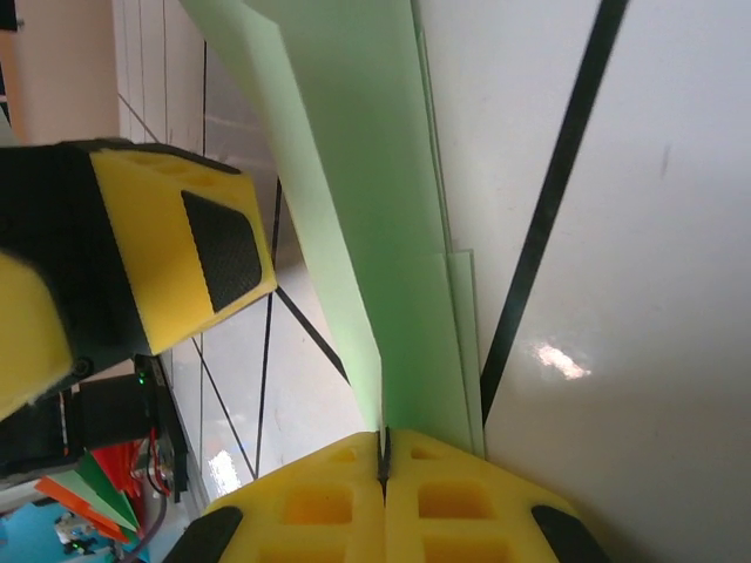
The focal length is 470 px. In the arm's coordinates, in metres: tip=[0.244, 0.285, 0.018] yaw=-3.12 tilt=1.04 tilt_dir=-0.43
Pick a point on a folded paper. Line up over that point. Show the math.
Folded paper: pixel (352, 211)
Where the gripper would land: (423, 445)
Gap right in the picture ≈ 0.001 m
Gap up in the picture ≈ 0.049 m
Picture right, in the arm's axes = (cos(yaw), sin(yaw)) = (cos(-3.12), sin(-3.12)) = (-1.000, -0.022)
Picture up, in the arm's axes = (-sin(yaw), cos(yaw)) = (0.022, -1.000)
Move = gap right × picture right + gap up × picture up = 0.001 × (-1.000, -0.022) + 0.049 × (0.022, -1.000) = (0.000, -0.049) m
Goal = tip + move = (0.244, 0.285) + (0.000, -0.049) = (0.244, 0.236) m
Length of the move = √(0.000² + (-0.049)²) = 0.049 m
Lined up to begin with (within 0.02 m)? 0.049 ≥ 0.02, so no
